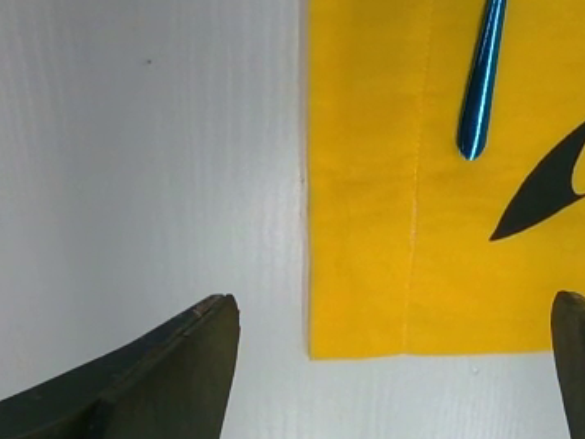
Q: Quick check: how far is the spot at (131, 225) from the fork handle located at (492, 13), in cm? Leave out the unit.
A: 15.0
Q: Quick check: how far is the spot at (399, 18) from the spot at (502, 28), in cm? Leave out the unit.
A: 3.7
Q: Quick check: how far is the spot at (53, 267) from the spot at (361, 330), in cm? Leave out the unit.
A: 12.1
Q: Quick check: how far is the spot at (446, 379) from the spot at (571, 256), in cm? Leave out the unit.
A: 7.8
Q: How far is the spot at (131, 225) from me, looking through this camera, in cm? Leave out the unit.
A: 24.5
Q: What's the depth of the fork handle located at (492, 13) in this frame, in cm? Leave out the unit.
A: 21.5
